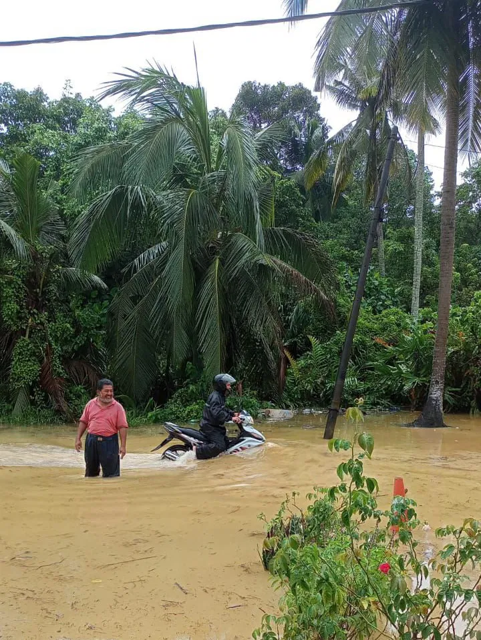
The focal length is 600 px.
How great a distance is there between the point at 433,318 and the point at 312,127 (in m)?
17.5

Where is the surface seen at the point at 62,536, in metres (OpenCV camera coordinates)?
(-1.58, 1.93, 5.36)

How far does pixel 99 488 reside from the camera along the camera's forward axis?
7.05 metres

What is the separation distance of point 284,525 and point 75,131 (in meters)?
21.6

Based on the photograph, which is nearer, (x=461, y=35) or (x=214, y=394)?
(x=214, y=394)

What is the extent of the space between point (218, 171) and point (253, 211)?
1224mm

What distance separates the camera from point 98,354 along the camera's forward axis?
595 inches

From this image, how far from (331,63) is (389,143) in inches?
140

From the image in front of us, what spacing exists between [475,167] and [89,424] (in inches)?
954

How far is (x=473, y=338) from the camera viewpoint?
546 inches

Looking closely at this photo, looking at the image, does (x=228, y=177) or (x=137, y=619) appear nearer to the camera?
(x=137, y=619)

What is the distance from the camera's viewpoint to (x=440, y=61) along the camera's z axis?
35.4 ft

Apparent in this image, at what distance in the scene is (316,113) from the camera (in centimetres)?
3372

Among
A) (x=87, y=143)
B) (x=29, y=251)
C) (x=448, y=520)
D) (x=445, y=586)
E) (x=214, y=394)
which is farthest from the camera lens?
(x=87, y=143)

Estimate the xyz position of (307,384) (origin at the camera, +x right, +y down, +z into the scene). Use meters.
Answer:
(1.75, 1.67, 15.71)

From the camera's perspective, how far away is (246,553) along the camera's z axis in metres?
4.89

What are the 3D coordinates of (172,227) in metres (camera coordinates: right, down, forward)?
(-1.43, -1.94, 12.62)

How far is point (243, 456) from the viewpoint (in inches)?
336

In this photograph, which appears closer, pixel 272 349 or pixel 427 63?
pixel 427 63

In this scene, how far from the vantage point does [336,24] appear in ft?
39.4

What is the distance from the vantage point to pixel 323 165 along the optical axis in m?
17.5

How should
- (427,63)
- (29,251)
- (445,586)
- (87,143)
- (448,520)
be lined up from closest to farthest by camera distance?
(445,586) < (448,520) < (427,63) < (29,251) < (87,143)

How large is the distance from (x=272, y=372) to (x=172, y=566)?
9.54 metres
